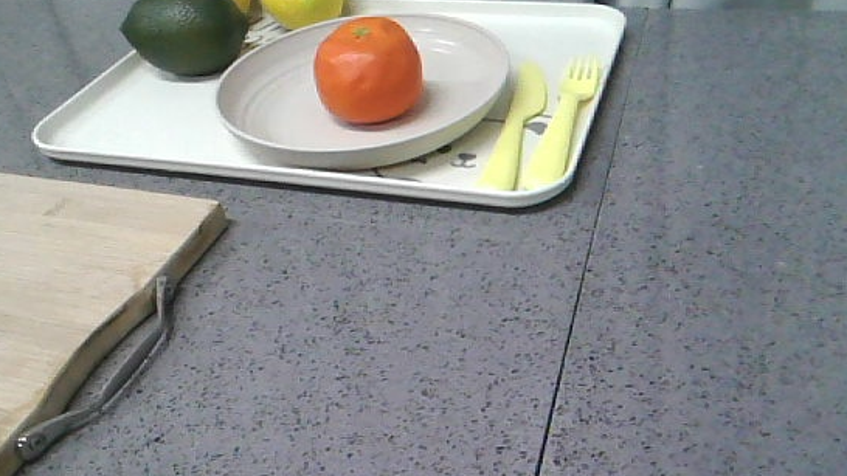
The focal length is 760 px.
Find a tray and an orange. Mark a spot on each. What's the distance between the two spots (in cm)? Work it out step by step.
Tray: pixel (140, 118), depth ≈ 55.9 cm
Orange: pixel (368, 64), depth ≈ 47.8 cm
Offset across the image ≈ 17.3 cm
Depth offset = 55.9 − 47.8 = 8.1 cm
Distance = √(offset across the image² + depth offset²) = √(17.3² + 8.1²) = 19.1 cm
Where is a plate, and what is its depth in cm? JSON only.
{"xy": [269, 103], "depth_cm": 55.6}
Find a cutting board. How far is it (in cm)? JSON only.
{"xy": [55, 265], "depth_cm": 41.5}
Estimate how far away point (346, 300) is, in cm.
39.8
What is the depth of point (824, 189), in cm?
42.9
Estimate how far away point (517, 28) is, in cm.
61.7
